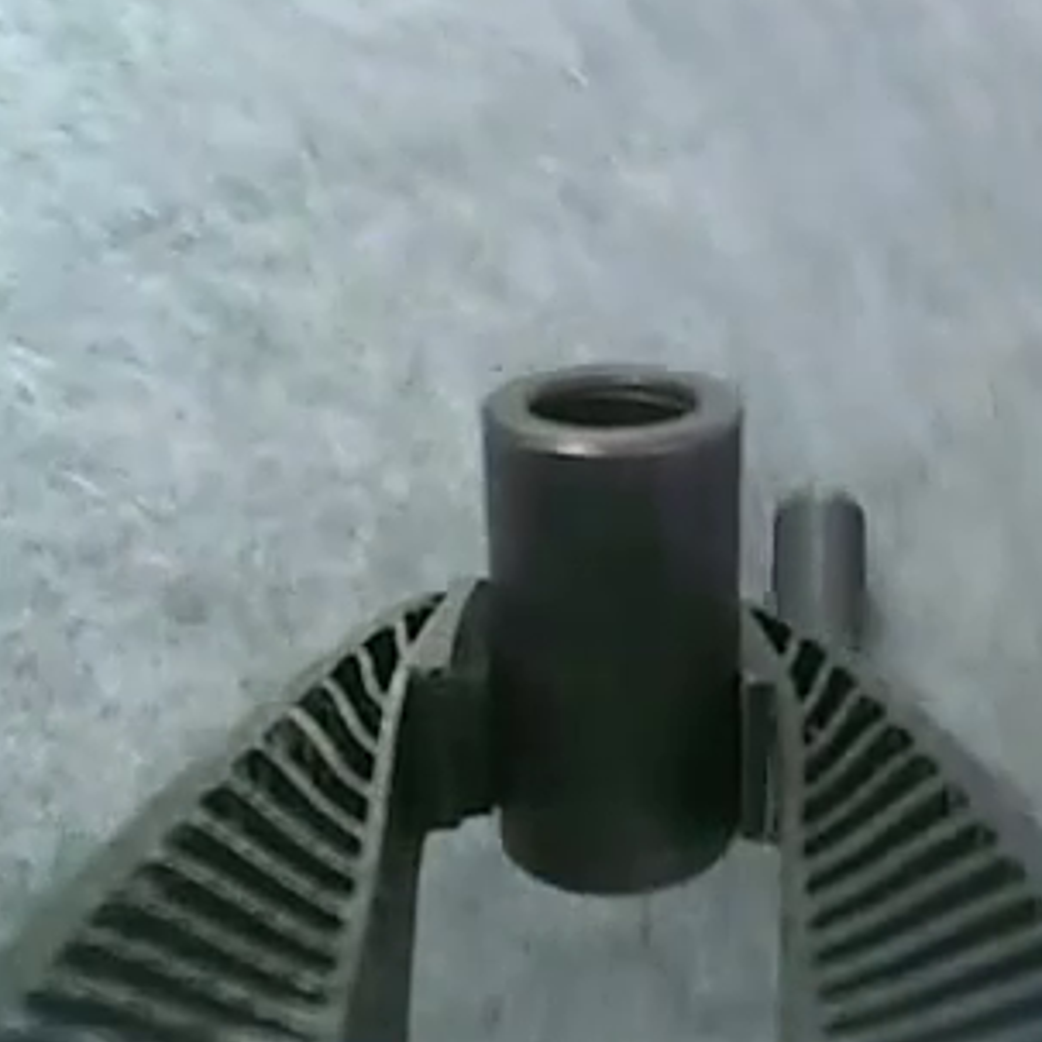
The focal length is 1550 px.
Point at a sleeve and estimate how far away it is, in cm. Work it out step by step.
Pixel: (606, 527)
Endpoints: (612, 366), (612, 895)
Apparent size = 895 − 366 = 529 px
True size ≈ 4.3 cm
Distance from the camera = focal length × true size / apparent size = 1550 × 4.3 / 529 = 12.6 cm
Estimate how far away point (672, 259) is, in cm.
35.1
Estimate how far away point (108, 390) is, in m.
0.307
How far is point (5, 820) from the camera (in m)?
0.250
